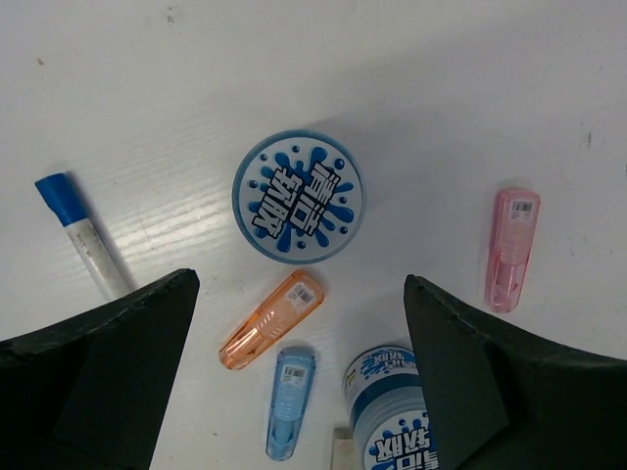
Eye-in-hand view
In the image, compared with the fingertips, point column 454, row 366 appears lower.
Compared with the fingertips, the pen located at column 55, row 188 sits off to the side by 15 centimetres left.
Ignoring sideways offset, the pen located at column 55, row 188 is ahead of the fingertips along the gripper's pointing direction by 9 centimetres.
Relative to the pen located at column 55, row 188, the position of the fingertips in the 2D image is lower.
